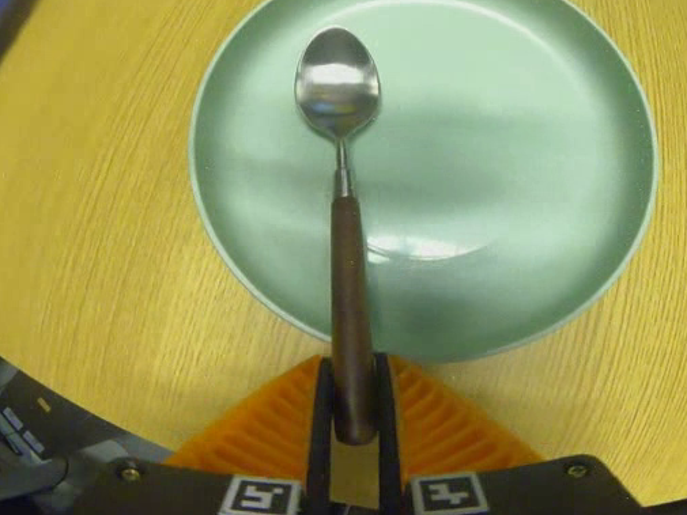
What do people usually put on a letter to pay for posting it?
A postage stamp
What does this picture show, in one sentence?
It shows a gripper holding a brown-handled metal spoon over a green plate on a wooden-looking table.
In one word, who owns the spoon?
Unknown
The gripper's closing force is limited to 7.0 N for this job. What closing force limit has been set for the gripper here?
7.0 N
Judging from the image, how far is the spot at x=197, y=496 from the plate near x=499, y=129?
roughly 19.4 cm
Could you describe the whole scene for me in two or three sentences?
A gripper with orange, ribbed fingers holds a spoon by its dark brown handle. The spoon's shiny metal bowl is over a pale green plate, which sits on a light wood-grain table. Part of some dark equipment shows at the lower left.
